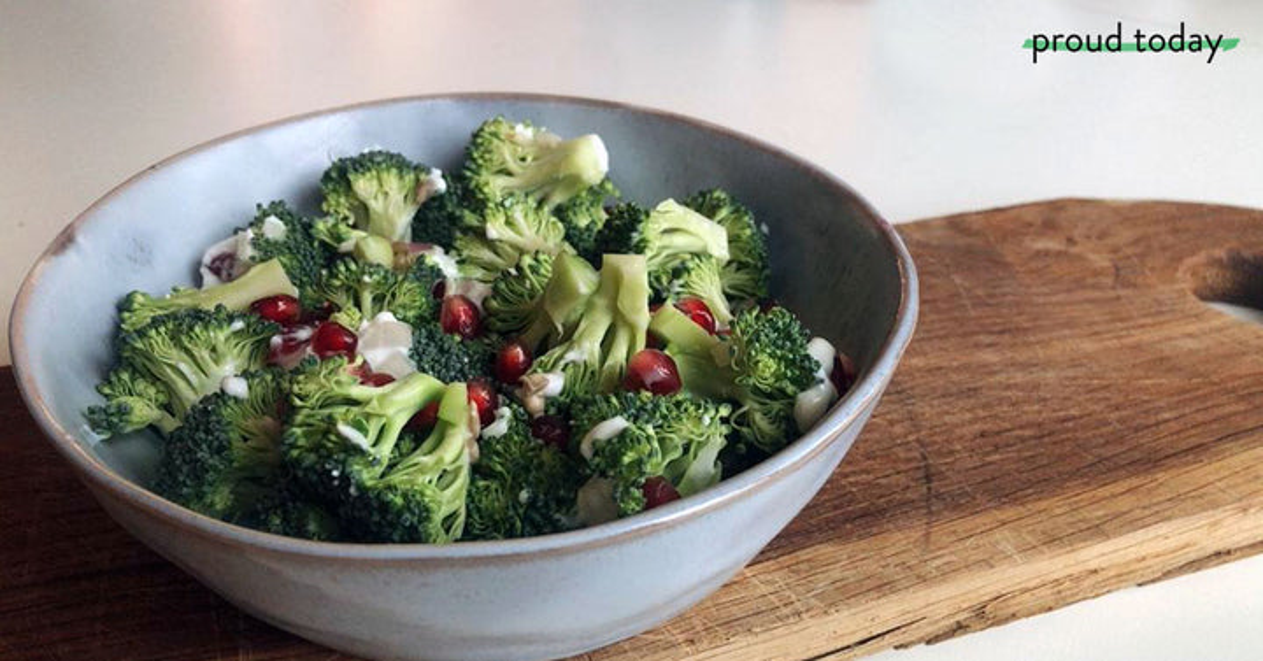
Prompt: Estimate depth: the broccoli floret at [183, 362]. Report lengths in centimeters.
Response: Estimated at 44.3 centimeters.

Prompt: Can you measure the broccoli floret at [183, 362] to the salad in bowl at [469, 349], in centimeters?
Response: Roughly 6.9 centimeters.

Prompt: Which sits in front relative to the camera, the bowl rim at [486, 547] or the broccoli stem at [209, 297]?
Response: The bowl rim is closer.

